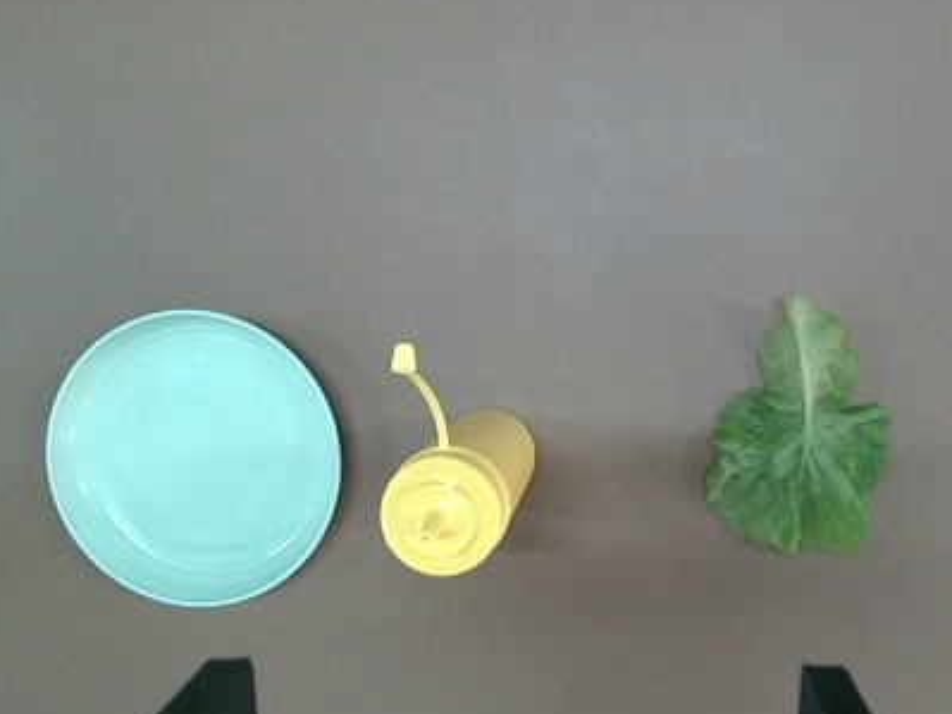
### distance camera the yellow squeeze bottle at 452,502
44.9 centimetres

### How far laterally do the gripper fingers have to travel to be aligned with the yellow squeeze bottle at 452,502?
5.7 centimetres to the left

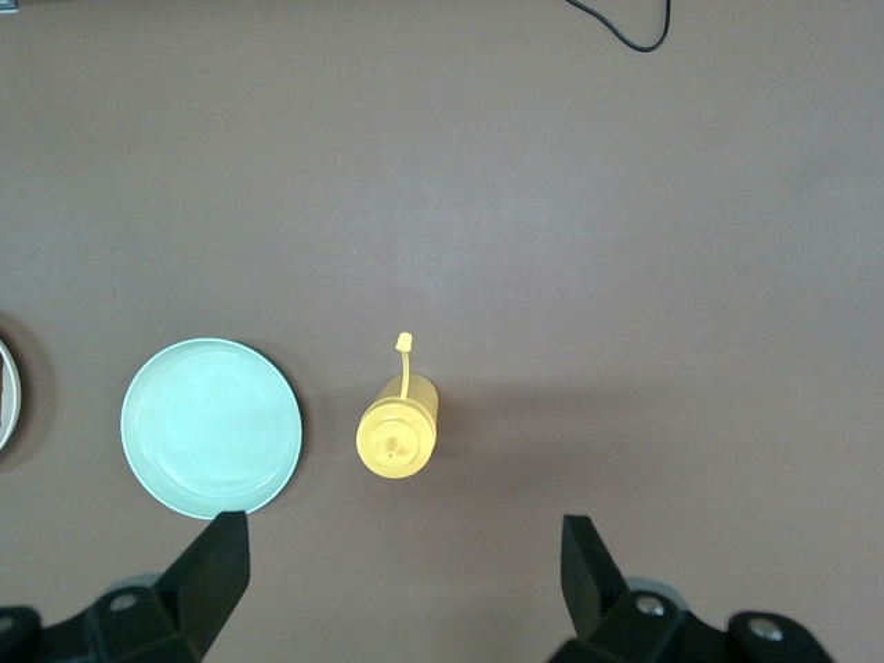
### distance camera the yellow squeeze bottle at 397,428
41.5 centimetres

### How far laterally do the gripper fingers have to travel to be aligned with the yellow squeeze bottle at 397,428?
2.4 centimetres to the left

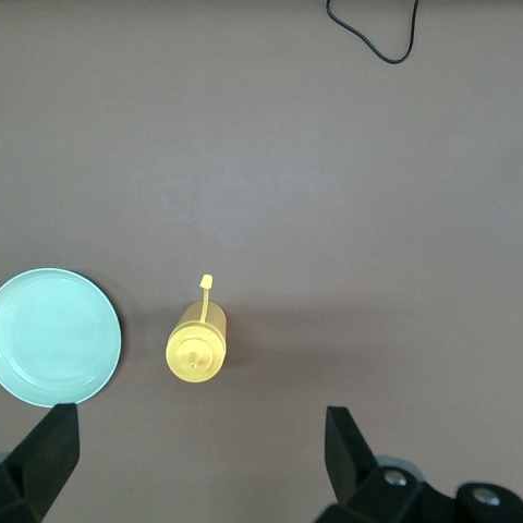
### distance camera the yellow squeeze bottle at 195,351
43.4 centimetres

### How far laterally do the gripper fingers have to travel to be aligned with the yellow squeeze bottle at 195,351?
2.6 centimetres to the left

